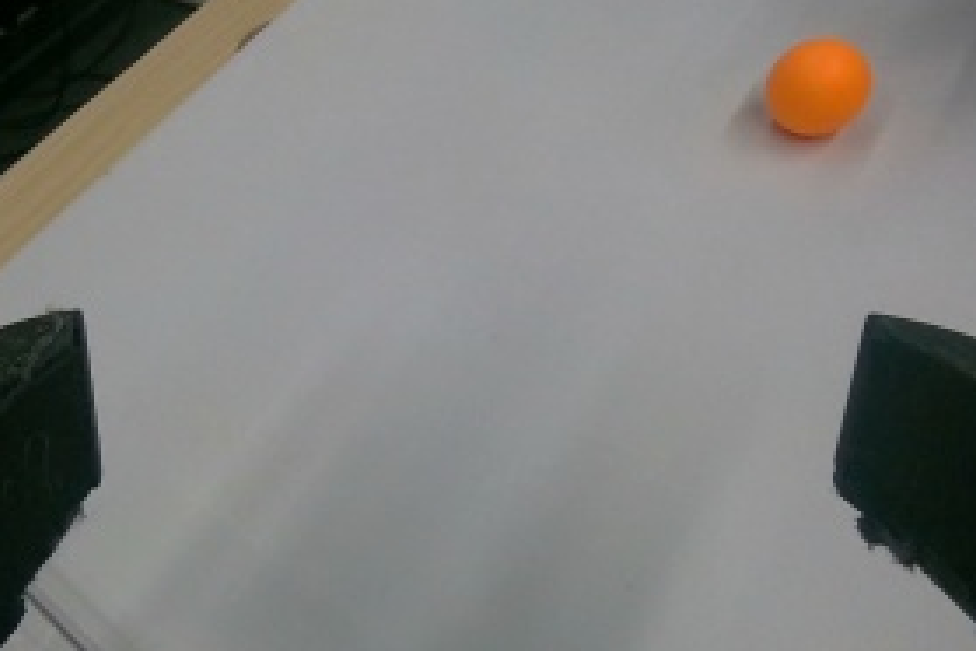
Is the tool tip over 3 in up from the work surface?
Yes

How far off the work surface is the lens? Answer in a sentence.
It's 10.0 in up.

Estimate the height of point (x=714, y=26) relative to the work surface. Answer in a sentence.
It's 0.0 in up.

